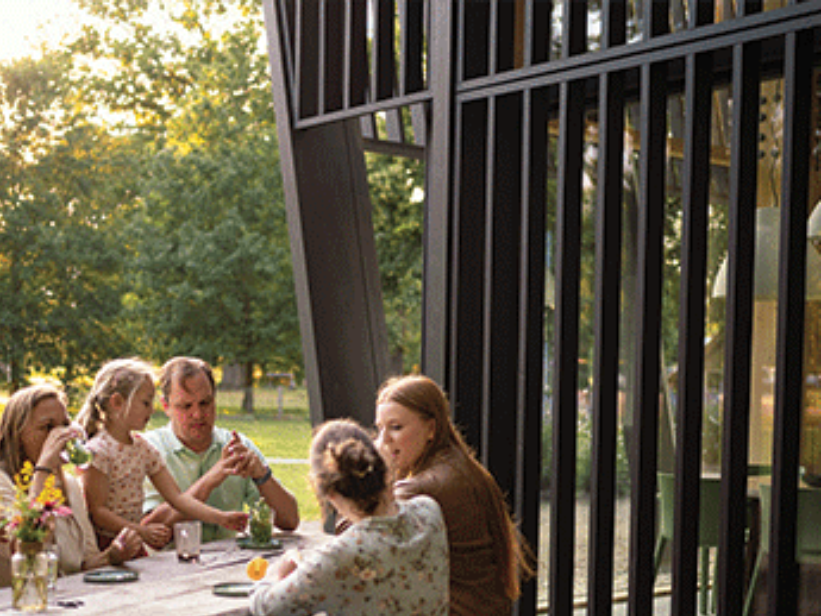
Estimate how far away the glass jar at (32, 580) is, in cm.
290.8
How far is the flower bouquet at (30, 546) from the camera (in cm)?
291.0
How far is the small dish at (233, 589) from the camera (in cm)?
328.3
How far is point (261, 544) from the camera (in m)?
4.117
